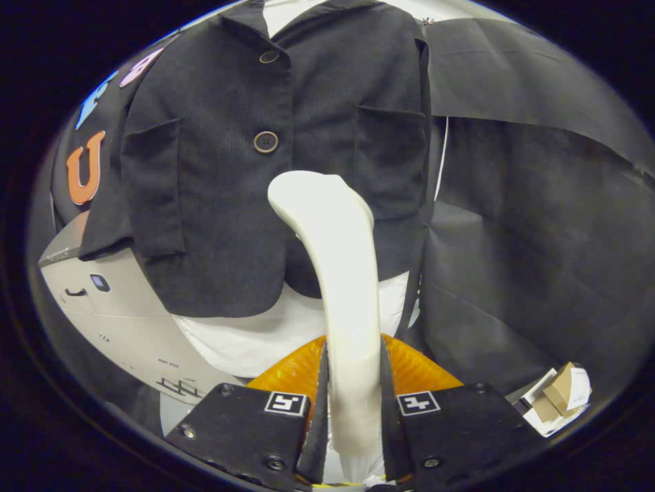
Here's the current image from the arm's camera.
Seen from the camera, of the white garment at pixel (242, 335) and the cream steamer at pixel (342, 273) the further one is the white garment.
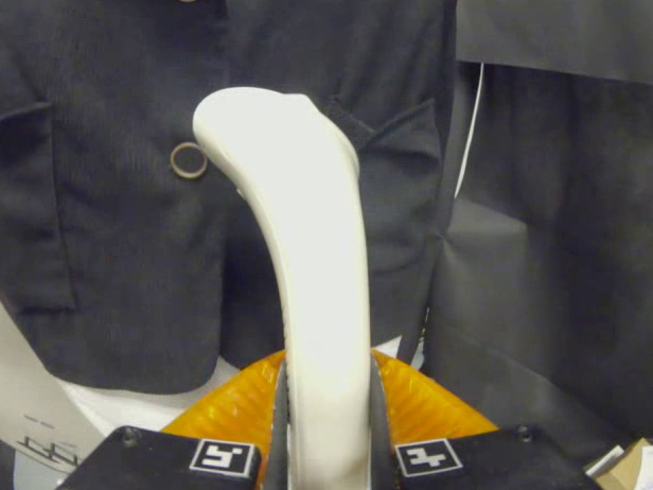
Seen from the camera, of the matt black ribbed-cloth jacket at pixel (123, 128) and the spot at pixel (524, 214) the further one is the spot at pixel (524, 214).
